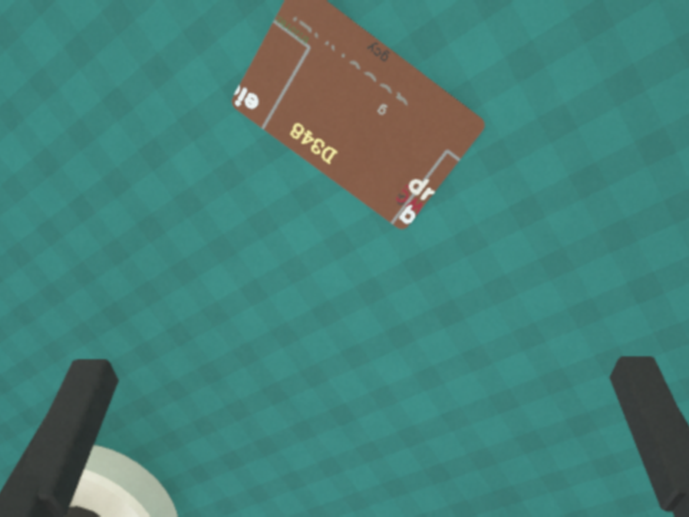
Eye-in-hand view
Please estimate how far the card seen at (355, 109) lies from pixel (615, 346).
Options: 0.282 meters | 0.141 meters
0.141 meters

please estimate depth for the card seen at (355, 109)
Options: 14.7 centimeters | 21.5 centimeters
21.5 centimeters

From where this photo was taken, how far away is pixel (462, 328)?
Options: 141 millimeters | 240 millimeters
240 millimeters

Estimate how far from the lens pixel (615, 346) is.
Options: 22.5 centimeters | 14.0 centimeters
22.5 centimeters

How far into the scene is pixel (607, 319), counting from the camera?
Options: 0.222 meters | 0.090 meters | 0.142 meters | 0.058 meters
0.222 meters

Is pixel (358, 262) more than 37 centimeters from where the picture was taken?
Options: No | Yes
No

